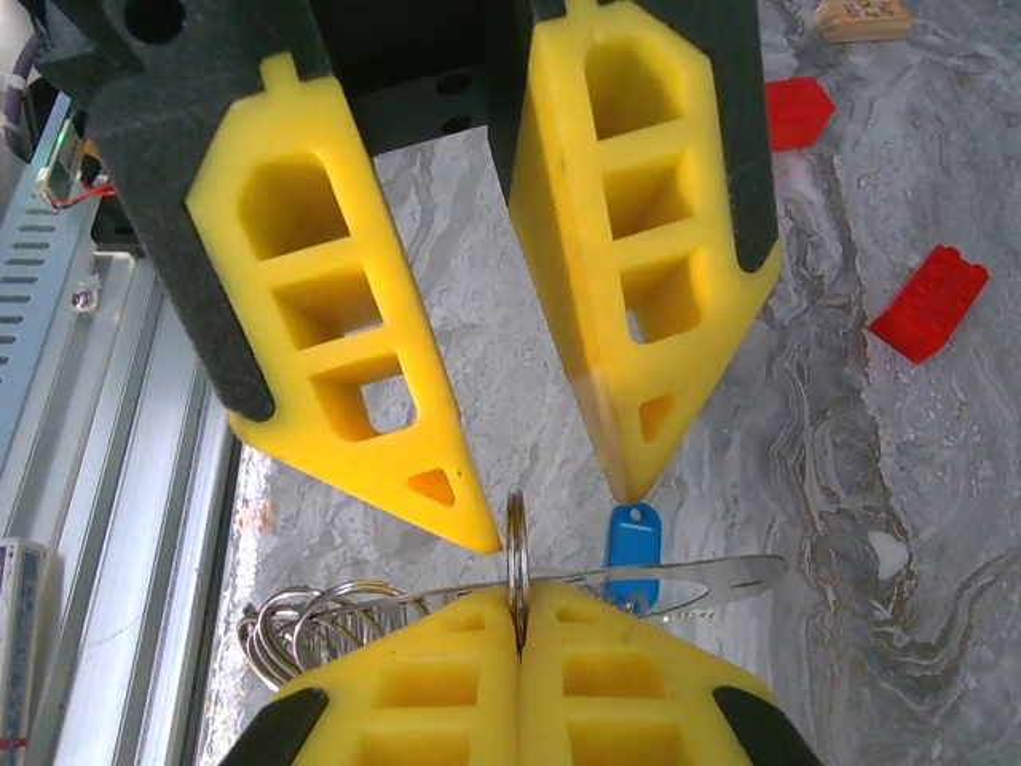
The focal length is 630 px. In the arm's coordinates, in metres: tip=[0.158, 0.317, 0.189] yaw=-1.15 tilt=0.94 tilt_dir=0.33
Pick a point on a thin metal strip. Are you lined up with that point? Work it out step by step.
Thin metal strip: pixel (718, 575)
Spot straight below the gripper: (467, 681)
Error right in the picture: about 0.104 m
Error up in the picture: about 0.038 m
Picture right, in the arm's axes = (cos(yaw), sin(yaw)) = (cos(-1.15), sin(-1.15)) = (0.408, -0.913)
Picture up, in the arm's axes = (-sin(yaw), cos(yaw)) = (0.913, 0.408)
Move = error right * picture right + error up * picture up = 0.104 * (0.408, -0.913) + 0.038 * (0.913, 0.408) = (0.077, -0.079) m
Target = tip + move = (0.158, 0.317) + (0.077, -0.079) = (0.235, 0.238) m
Distance to move = sqrt(0.077^2 + (-0.079)^2) = 0.110 m
Lined up (within 0.02 m)? 0.110 >= 0.02, so no
